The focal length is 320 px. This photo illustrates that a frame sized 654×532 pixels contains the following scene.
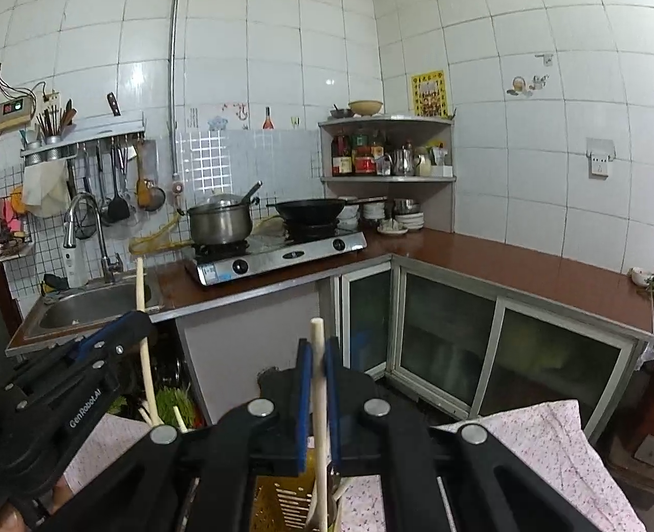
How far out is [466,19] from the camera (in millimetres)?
1200

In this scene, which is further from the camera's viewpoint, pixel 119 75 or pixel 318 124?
pixel 318 124

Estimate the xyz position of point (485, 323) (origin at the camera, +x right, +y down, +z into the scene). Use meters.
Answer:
(0.586, 0.211, 1.045)

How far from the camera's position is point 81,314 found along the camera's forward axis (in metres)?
0.818

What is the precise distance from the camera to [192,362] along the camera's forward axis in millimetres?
963

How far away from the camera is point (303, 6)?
1.396m

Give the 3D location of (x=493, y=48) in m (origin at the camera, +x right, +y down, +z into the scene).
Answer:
(0.864, -1.105, 1.162)

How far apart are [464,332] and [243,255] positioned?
89.2 centimetres

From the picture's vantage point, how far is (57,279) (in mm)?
971

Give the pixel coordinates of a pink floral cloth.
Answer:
[566, 450]

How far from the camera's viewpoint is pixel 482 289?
39.53 inches

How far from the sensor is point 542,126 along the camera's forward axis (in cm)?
111.0

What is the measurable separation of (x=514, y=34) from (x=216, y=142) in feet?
5.248

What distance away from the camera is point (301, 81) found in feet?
5.016

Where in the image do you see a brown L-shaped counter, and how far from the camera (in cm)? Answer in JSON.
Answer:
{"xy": [520, 261], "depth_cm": 115.9}

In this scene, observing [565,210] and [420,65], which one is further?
[420,65]

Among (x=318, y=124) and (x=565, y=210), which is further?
(x=318, y=124)

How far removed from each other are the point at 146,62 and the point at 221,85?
1.328 ft

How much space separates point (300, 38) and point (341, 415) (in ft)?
6.288
